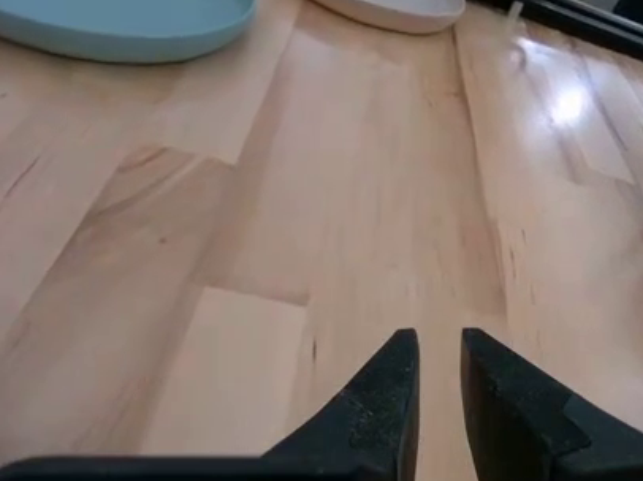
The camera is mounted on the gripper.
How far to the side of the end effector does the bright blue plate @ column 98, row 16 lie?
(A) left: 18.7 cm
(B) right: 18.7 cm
(A) left: 18.7 cm
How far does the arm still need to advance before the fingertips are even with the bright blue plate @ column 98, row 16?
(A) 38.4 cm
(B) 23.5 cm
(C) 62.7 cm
(B) 23.5 cm
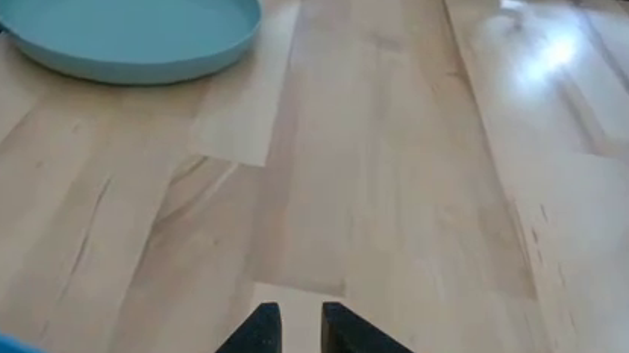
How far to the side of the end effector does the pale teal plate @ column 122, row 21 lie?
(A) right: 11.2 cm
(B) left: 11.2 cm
(B) left: 11.2 cm
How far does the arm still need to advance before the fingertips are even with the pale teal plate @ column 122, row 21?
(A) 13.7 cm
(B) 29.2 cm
(B) 29.2 cm
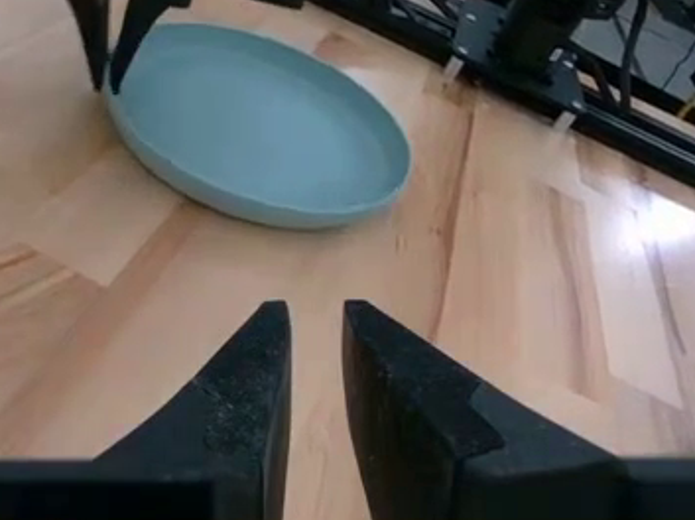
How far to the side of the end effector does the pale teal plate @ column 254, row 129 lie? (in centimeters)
Left: 1.6 cm.
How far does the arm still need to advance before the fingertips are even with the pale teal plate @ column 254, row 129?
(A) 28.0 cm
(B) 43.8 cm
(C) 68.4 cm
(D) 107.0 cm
(A) 28.0 cm
